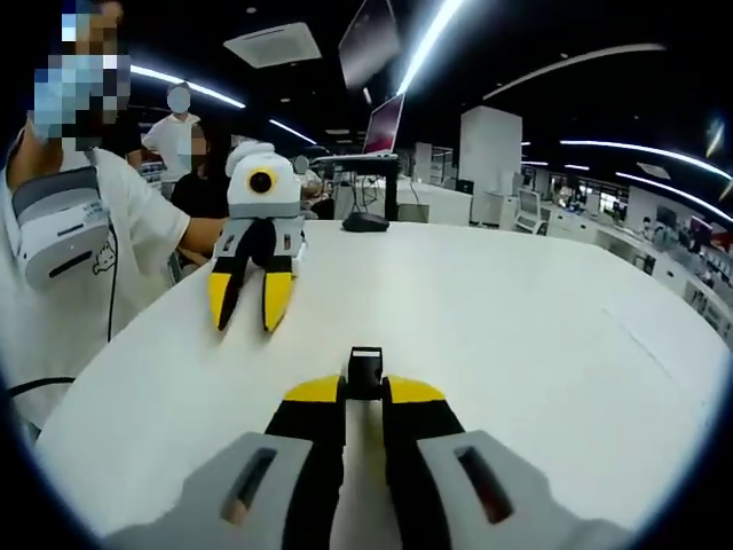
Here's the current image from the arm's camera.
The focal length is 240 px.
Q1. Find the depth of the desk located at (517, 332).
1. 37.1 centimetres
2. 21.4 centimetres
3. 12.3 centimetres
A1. 2. 21.4 centimetres

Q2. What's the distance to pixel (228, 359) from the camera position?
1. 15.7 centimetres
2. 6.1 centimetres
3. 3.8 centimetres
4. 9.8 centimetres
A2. 1. 15.7 centimetres

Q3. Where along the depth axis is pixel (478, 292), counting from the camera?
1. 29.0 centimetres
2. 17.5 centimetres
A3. 1. 29.0 centimetres

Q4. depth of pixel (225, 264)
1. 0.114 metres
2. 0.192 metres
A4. 2. 0.192 metres

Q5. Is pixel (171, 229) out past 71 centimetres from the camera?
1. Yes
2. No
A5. 2. No

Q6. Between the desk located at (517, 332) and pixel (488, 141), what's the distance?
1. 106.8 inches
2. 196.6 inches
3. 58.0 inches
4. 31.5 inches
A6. 2. 196.6 inches

